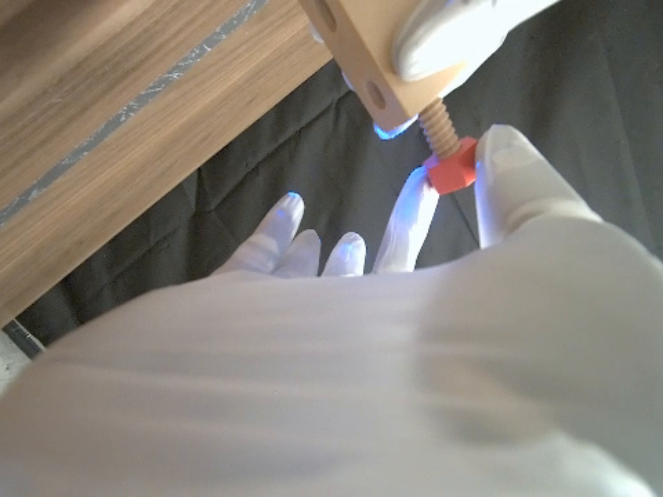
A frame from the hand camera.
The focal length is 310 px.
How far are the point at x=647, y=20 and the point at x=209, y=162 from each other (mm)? Roughly 836 mm.
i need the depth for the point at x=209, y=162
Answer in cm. Its depth is about 53.0 cm.
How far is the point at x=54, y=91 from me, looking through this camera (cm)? Its depth is about 21.1 cm.
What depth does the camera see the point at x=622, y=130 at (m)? The depth is 0.585 m.
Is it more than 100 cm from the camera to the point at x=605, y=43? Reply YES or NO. NO
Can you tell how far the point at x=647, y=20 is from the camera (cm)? About 55.1 cm.
